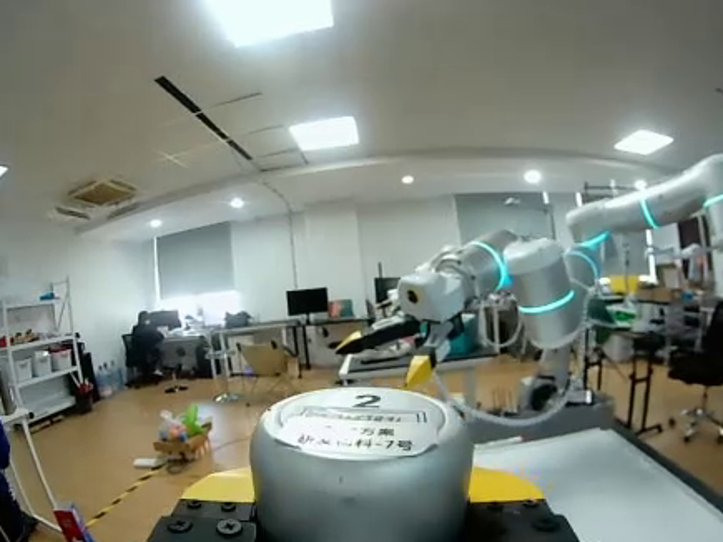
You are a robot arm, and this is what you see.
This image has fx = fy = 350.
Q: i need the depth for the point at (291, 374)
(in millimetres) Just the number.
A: 4156
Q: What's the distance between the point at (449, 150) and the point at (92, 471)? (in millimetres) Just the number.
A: 4666
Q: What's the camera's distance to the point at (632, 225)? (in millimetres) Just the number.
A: 607
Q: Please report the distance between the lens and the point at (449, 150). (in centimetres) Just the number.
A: 383.9
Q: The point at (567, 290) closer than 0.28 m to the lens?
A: no
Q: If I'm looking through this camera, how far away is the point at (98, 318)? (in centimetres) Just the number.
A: 398.2
